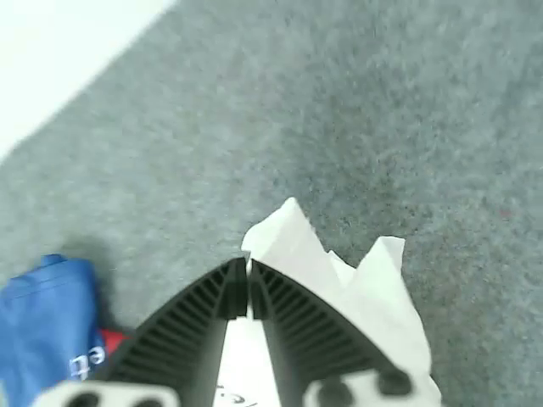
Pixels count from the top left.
<question>Can you tell how far the surface at <499, 302> is from the camera in cm? Round it.</question>
<answer>roughly 26cm</answer>
<question>Along the viewing direction, how far away is the surface at <87, 75> in cm? Round it.</question>
<answer>roughly 37cm</answer>
<question>The surface at <34, 62> — depth in cm? Round it.</question>
<answer>roughly 33cm</answer>
<question>Which is at a greater distance from the camera, the surface at <505, 97> or the surface at <162, 273>?</question>
<answer>the surface at <162, 273></answer>
<question>Quick sanity check: the surface at <427, 37> more than 20cm out from the camera? Answer yes or no.</question>
<answer>yes</answer>
